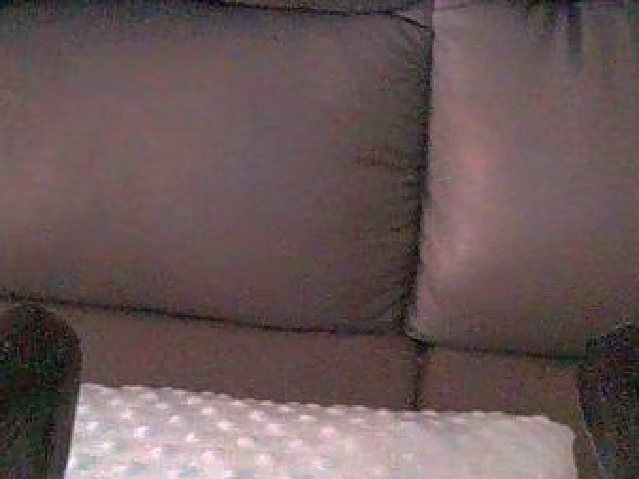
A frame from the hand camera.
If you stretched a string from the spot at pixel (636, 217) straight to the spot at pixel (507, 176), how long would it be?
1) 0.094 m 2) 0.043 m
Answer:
1
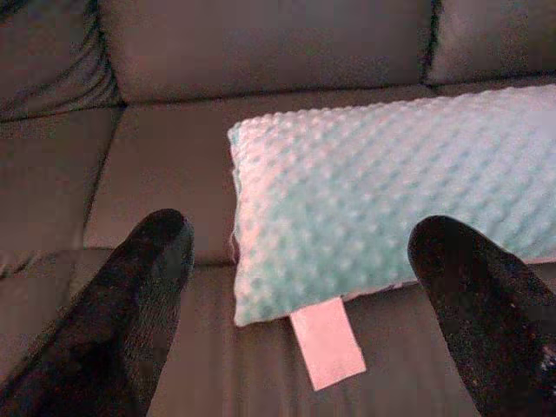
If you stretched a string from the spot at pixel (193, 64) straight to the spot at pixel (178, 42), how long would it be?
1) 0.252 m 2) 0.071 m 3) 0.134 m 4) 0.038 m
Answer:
4
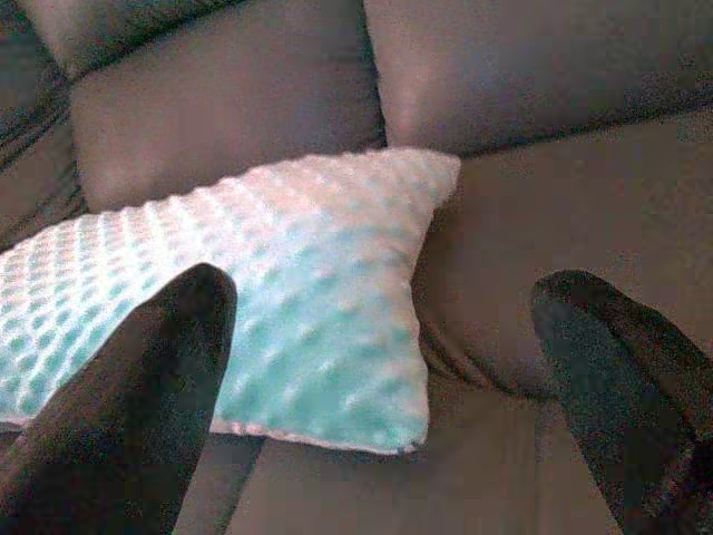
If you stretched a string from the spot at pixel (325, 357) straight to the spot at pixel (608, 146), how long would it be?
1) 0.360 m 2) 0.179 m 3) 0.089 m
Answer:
1
